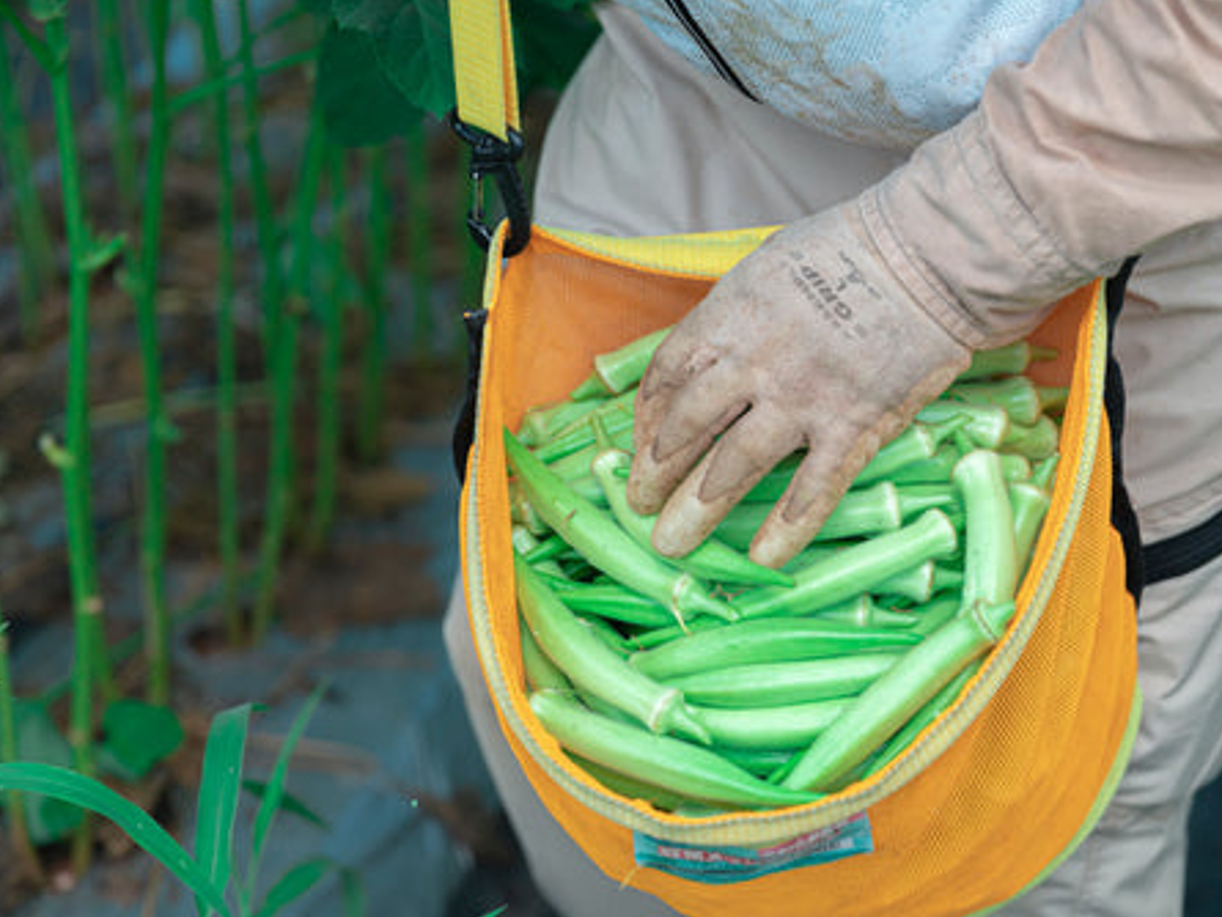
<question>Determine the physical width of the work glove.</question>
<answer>Around 101 mm.</answer>
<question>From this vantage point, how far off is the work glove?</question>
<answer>Around 1053 mm.</answer>
